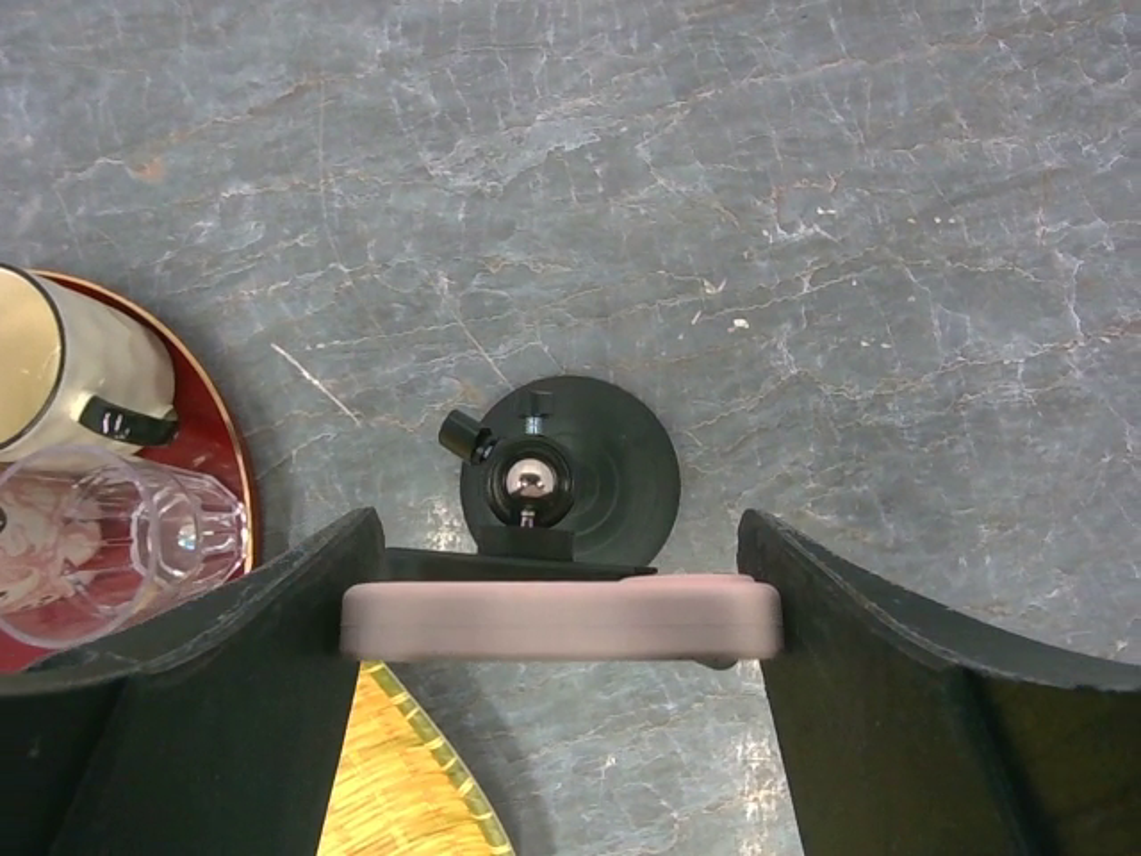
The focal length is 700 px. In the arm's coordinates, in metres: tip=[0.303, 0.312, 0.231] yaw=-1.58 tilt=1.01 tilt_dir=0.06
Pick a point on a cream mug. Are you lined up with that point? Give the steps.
Cream mug: pixel (50, 366)
Going straight down, the gripper lands at: (605, 529)
Offset right in the image ≈ -0.239 m
Offset up in the image ≈ 0.071 m
Image right, in the arm's axes = (cos(yaw), sin(yaw)) = (cos(-1.58), sin(-1.58)) = (-0.009, -1.000)
Image up, in the arm's axes = (-sin(yaw), cos(yaw)) = (1.000, -0.009)
Move = offset right × image right + offset up × image up = -0.239 × (-0.009, -1.000) + 0.071 × (1.000, -0.009) = (0.073, 0.238) m
Goal = tip + move = (0.303, 0.312) + (0.073, 0.238) = (0.376, 0.550) m
Distance to move = √(0.073² + 0.238²) = 0.249 m
Lined up (within 0.02 m)? 0.249 ≥ 0.02, so no
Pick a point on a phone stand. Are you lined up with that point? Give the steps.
Phone stand: pixel (598, 468)
Going straight down, the gripper lands at: (605, 529)
Offset right in the image ≈ -0.003 m
Offset up in the image ≈ 0.030 m
Image right, in the arm's axes = (cos(yaw), sin(yaw)) = (cos(-1.58), sin(-1.58)) = (-0.009, -1.000)
Image up, in the arm's axes = (-sin(yaw), cos(yaw)) = (1.000, -0.009)
Move = offset right × image right + offset up × image up = -0.003 × (-0.009, -1.000) + 0.030 × (1.000, -0.009) = (0.030, 0.003) m
Goal = tip + move = (0.303, 0.312) + (0.030, 0.003) = (0.333, 0.315) m
Distance to move = √(0.030² + 0.003²) = 0.030 m
Lined up (within 0.02 m)? 0.030 ≥ 0.02, so no
